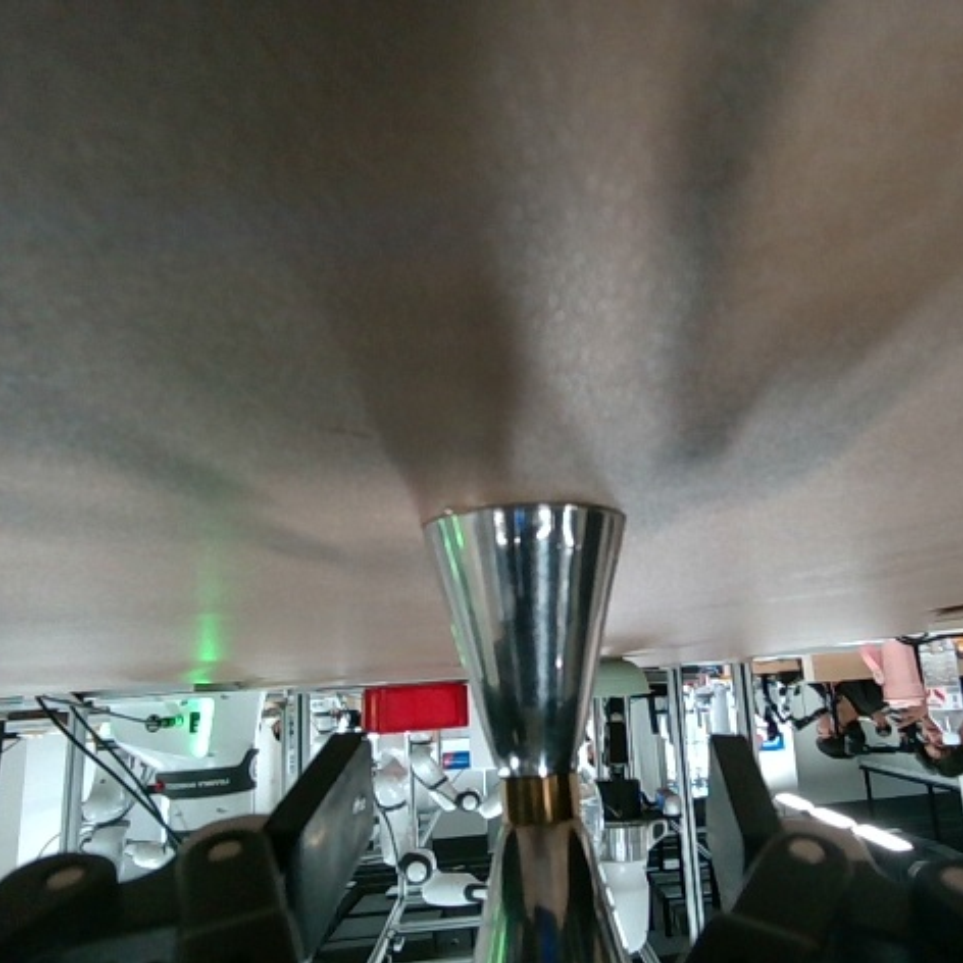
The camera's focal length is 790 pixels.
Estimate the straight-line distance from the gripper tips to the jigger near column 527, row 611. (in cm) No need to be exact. 5
